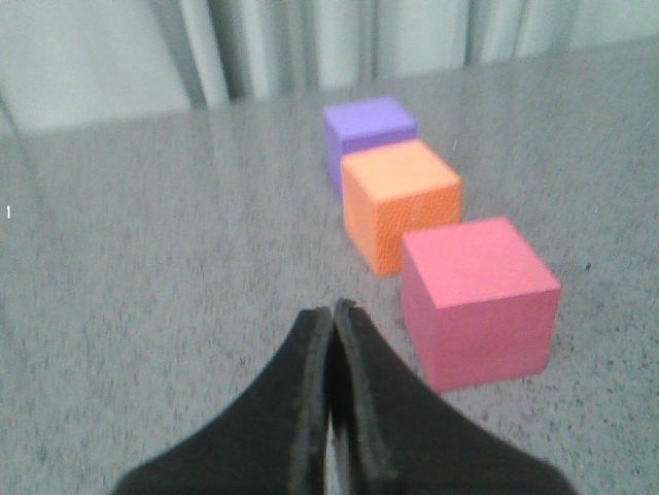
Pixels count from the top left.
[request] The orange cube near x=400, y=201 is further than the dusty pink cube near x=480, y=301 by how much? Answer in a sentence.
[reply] The difference in camera distance, the orange cube near x=400, y=201 minus the dusty pink cube near x=480, y=301, is 7.8 cm.
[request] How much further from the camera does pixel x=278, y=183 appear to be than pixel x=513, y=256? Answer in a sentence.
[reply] How much farther pixel x=278, y=183 is than pixel x=513, y=256 from the camera: 20.0 cm.
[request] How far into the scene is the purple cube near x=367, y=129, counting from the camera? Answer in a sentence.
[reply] The estimated depth of the purple cube near x=367, y=129 from the camera is 38.7 cm.
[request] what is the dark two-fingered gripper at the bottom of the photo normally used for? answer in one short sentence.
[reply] it's used for grabbing and holding objects.
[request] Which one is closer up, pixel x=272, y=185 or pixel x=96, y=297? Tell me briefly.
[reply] Depth-wise, of pixel x=272, y=185 and pixel x=96, y=297, the nearer is pixel x=96, y=297.
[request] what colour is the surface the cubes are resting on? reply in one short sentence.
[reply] the surface is a speckled grey.
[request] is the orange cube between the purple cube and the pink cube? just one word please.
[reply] yes
